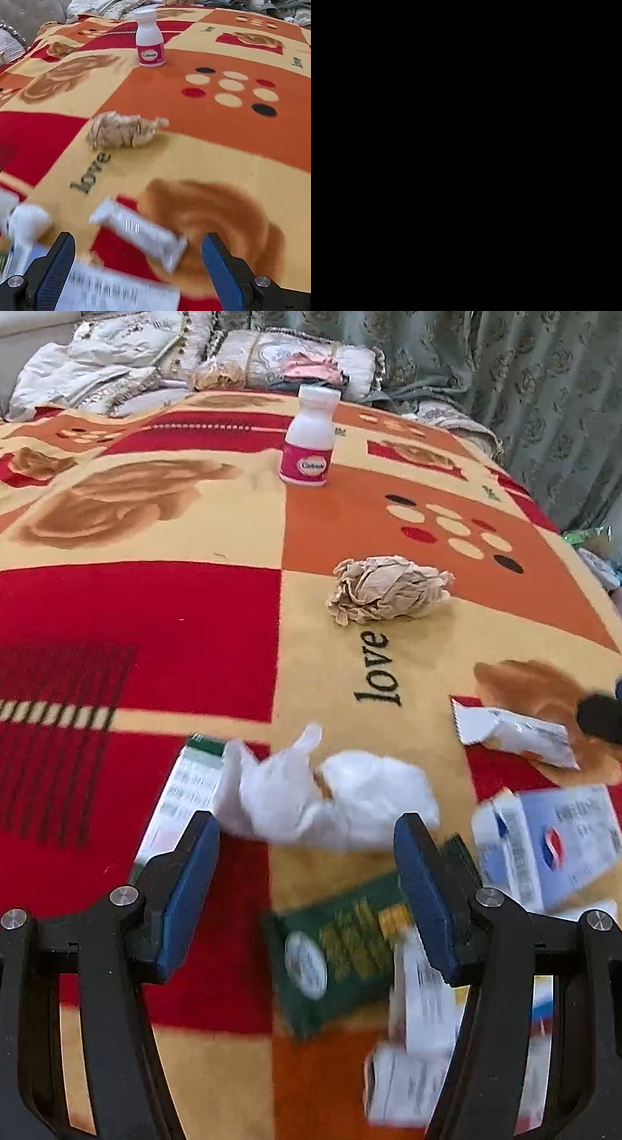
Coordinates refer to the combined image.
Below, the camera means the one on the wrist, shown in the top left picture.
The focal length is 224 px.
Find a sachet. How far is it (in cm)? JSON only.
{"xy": [144, 234], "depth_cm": 16.6}
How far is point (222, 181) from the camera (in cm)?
20.1
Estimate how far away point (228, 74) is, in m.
0.31
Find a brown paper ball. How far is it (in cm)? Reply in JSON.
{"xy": [122, 131], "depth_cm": 22.6}
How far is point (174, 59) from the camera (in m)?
0.37
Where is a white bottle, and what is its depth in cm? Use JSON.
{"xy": [150, 38], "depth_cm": 32.6}
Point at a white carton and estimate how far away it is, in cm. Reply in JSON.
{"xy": [119, 310], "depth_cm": 12.6}
